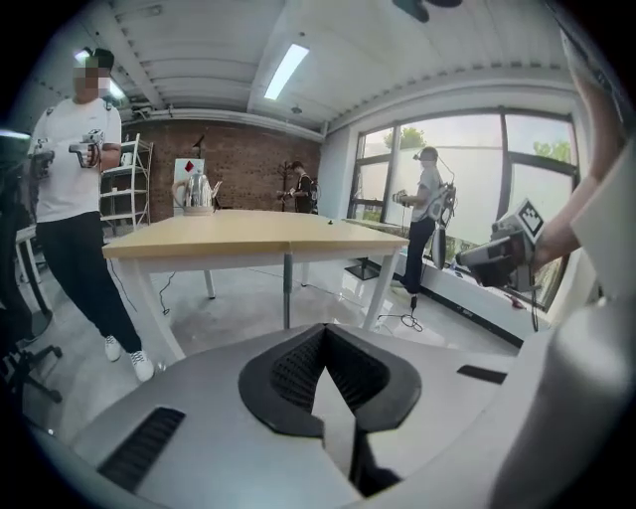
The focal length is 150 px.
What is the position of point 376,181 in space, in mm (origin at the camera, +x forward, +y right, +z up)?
(2399, 969, 1280)

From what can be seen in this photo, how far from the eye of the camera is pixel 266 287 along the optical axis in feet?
4.369

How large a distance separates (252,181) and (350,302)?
9.294 ft

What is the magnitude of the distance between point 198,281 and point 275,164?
264.0 centimetres

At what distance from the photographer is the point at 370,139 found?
2.365 meters

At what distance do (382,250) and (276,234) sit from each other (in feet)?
1.223

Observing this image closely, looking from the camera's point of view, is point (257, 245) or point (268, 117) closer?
point (257, 245)

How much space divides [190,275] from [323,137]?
344.1cm

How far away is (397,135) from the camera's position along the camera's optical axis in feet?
6.024

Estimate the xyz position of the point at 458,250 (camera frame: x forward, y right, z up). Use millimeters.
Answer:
(1404, 1621, 50)

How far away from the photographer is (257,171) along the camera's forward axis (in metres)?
2.640

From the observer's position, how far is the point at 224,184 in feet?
7.931

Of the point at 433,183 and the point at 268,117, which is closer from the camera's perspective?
the point at 433,183

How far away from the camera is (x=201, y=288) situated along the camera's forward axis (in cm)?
110.6

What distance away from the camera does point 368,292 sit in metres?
1.500

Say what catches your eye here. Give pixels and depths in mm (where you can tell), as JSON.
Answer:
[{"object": "grey floor", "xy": [229, 307], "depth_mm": 984}, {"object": "metal kettle", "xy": [197, 190], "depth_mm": 546}, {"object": "windows", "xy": [467, 164]}, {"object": "white shirt", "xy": [70, 170]}, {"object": "pale wooden tabletop", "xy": [248, 231]}]

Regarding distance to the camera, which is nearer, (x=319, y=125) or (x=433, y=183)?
(x=433, y=183)

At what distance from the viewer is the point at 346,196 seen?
2850mm
